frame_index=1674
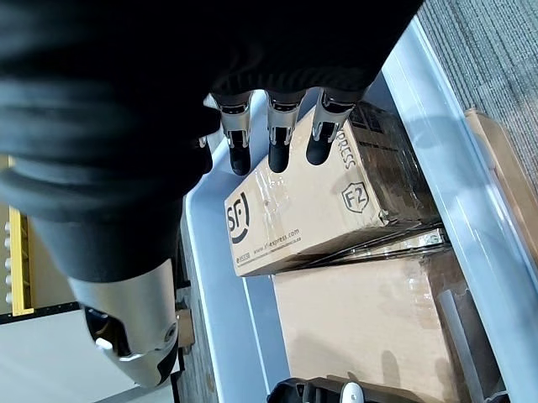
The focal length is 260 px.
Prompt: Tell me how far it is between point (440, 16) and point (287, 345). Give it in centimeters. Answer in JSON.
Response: {"estimate_cm": 70.3}

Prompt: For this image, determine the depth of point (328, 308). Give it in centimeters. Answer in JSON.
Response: {"estimate_cm": 33.9}

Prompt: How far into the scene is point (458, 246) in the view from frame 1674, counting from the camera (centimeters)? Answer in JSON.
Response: {"estimate_cm": 14.6}

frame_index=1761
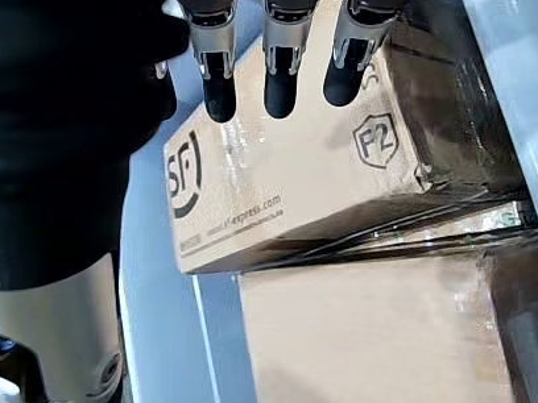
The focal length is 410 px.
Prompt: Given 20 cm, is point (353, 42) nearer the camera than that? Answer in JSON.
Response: {"estimate": true}

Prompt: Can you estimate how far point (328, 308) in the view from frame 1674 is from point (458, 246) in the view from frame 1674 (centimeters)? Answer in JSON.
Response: {"estimate_cm": 21.9}

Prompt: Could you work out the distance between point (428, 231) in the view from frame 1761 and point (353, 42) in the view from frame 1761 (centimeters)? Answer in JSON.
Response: {"estimate_cm": 24.8}

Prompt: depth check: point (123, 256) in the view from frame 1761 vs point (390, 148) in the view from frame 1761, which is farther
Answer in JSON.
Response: {"estimate": "point (123, 256) in the view from frame 1761"}

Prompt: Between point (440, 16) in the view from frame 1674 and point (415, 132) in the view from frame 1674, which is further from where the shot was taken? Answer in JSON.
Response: {"estimate": "point (440, 16) in the view from frame 1674"}

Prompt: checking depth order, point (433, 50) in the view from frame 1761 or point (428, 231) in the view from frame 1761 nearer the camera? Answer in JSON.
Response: {"estimate": "point (433, 50) in the view from frame 1761"}

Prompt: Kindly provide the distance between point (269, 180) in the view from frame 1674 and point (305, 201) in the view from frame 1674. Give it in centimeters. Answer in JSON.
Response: {"estimate_cm": 7.5}

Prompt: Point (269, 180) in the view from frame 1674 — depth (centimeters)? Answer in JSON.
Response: {"estimate_cm": 35.5}

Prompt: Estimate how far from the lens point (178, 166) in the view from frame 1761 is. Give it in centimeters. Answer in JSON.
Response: {"estimate_cm": 39.7}

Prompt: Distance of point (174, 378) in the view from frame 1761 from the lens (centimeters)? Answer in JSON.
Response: {"estimate_cm": 44.3}

